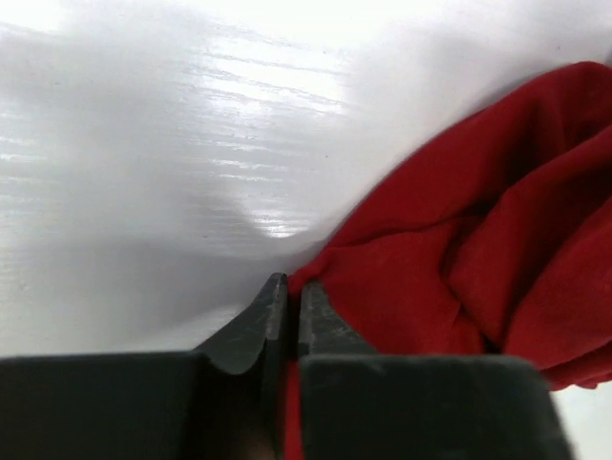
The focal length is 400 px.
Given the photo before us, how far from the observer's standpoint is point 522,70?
0.175 metres

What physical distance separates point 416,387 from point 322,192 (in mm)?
120

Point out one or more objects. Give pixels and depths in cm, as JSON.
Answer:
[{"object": "red cloth", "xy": [494, 245], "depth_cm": 15.7}]

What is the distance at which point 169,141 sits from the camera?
12.0 cm

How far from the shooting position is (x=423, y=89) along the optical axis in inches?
6.08

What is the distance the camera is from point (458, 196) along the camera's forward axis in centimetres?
16.0

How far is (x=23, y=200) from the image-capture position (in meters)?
0.108

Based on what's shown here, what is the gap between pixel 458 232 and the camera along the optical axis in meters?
0.165

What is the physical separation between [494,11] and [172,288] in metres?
0.164

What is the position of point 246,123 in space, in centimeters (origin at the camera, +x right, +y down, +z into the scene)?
(-1.9, -3.4, 12.9)

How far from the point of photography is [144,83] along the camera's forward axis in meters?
0.112

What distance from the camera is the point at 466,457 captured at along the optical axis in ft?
0.094

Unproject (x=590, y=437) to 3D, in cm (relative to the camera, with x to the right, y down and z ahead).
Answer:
(27.4, 19.9, 36.7)

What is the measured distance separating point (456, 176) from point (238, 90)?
0.091 meters

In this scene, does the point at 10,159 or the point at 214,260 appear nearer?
the point at 10,159

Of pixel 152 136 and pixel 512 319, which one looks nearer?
pixel 152 136

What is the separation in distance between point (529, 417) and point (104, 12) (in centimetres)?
12.3

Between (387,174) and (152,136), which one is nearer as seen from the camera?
(152,136)
